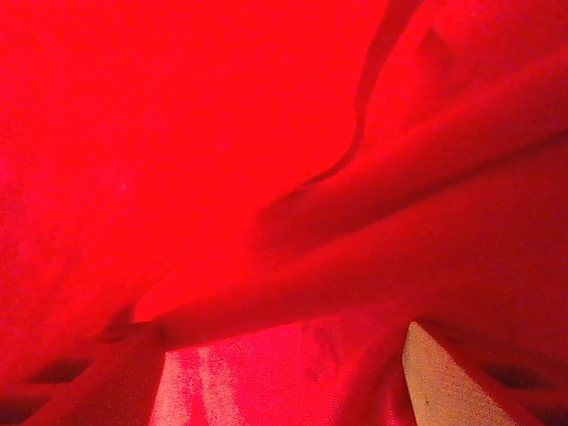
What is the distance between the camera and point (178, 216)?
Looks like 0.110 m.
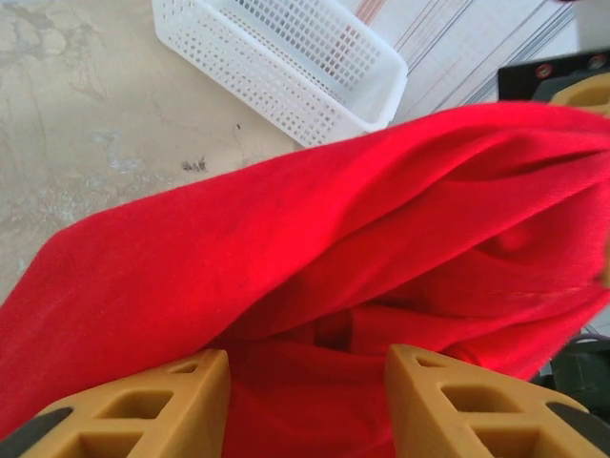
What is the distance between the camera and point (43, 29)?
Looks like 0.407 m.
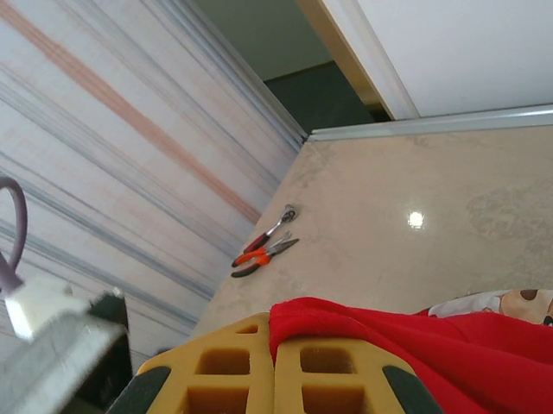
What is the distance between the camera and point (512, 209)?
Looks like 0.452 m.
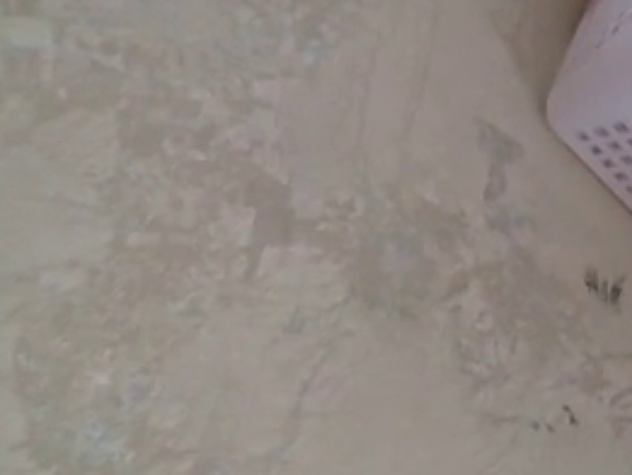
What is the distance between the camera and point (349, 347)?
Looks like 0.383 m.
